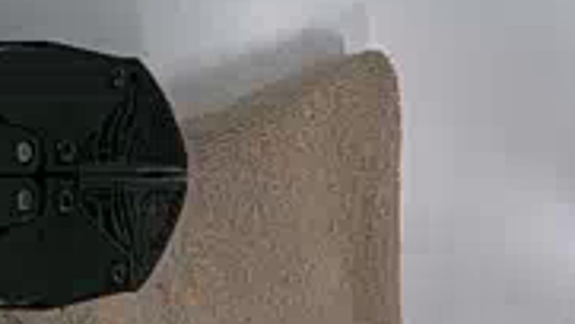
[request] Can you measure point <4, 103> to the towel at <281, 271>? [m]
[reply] about 0.150 m
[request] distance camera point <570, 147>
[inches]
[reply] about 20.0 in
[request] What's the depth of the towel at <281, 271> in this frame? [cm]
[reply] about 27.7 cm
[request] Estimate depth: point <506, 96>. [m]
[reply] about 0.401 m
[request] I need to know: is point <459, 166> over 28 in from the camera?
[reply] no
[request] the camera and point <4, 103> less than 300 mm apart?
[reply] yes
